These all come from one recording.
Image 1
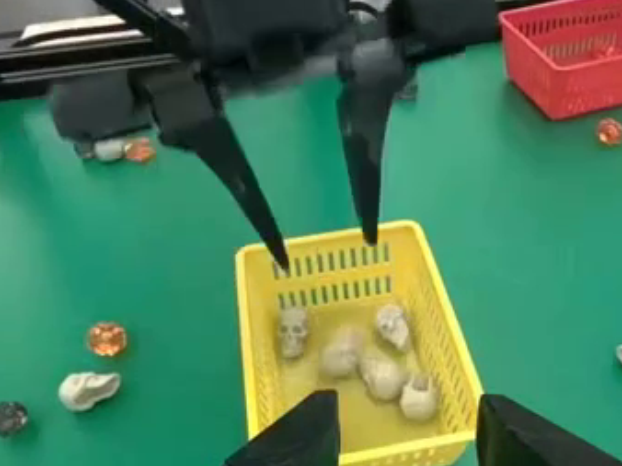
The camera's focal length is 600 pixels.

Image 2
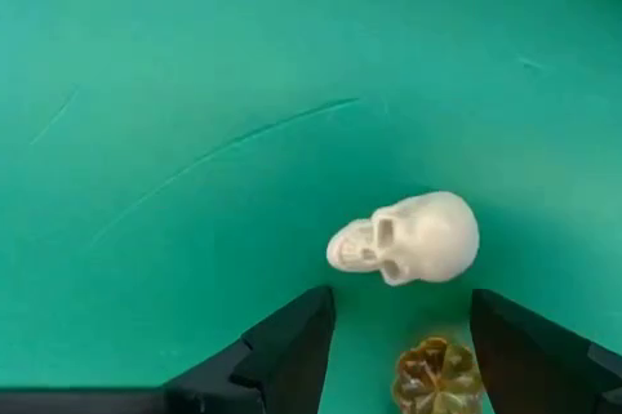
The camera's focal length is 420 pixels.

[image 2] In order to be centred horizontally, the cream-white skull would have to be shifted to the left.
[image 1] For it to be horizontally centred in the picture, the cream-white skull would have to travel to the right.
